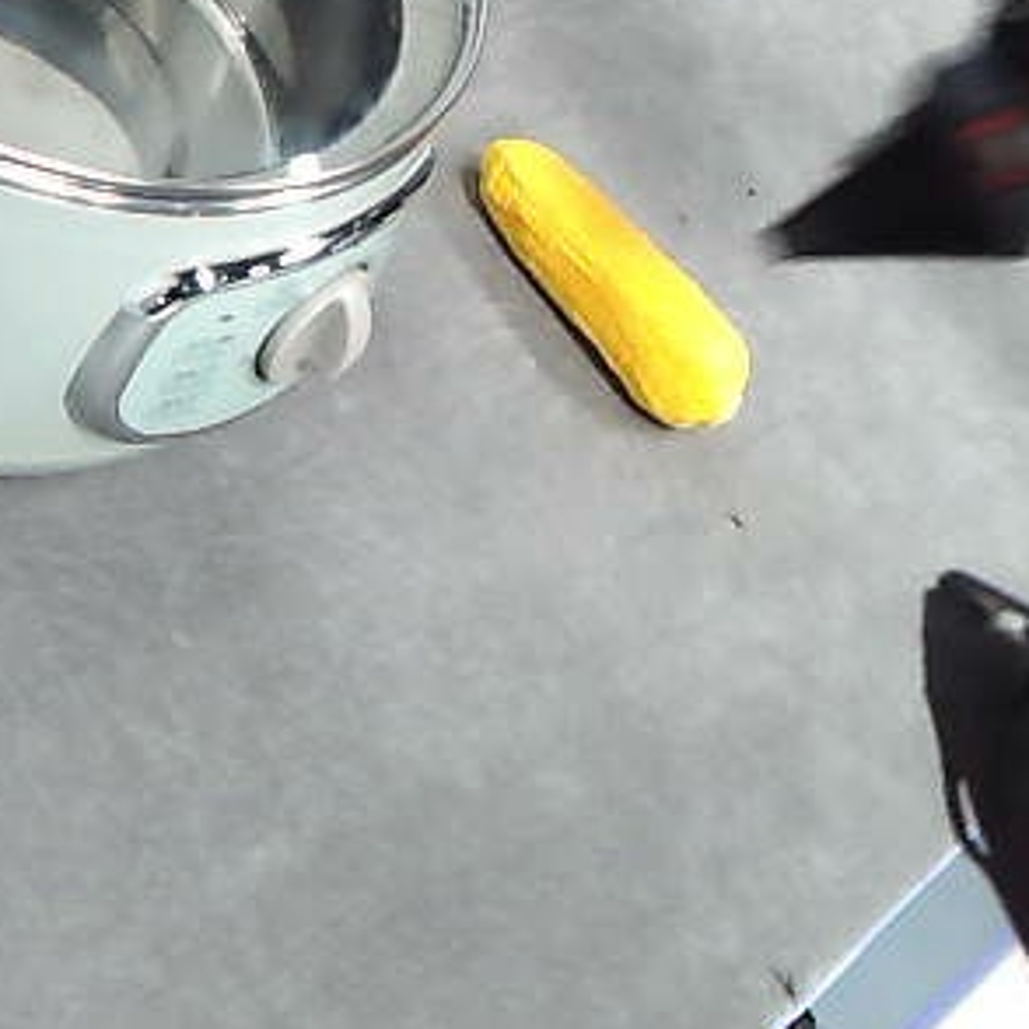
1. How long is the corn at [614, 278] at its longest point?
My estimate is 13.8 cm.
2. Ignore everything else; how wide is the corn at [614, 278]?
The corn at [614, 278]: about 4.4 cm.
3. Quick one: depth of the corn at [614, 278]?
Its depth is about 57.8 cm.
